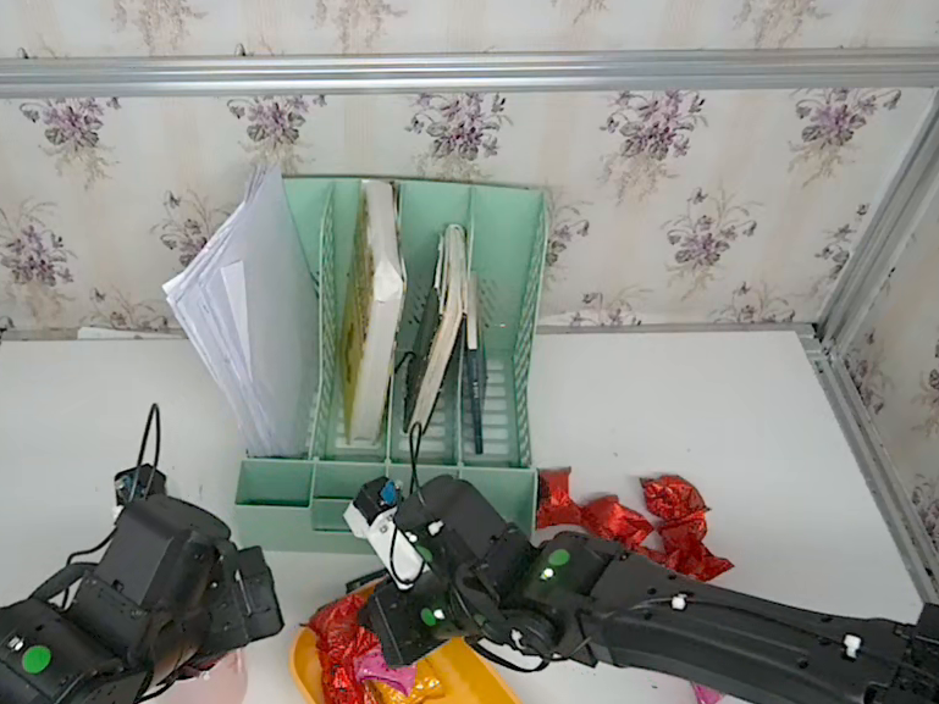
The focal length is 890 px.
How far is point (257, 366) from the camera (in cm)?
97.5
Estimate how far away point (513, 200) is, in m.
1.048
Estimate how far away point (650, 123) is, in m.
1.062
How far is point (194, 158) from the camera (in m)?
1.076
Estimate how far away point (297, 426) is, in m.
1.076
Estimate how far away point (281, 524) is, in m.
0.973
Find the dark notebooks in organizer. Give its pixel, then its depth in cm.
(447, 327), 97.7 cm
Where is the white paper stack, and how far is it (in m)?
(247, 297), 0.920 m
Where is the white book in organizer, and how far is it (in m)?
(379, 273), 0.910 m
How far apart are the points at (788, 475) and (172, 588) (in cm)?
82.8
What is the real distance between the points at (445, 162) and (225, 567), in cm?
64.6
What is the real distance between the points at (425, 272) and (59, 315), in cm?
55.1
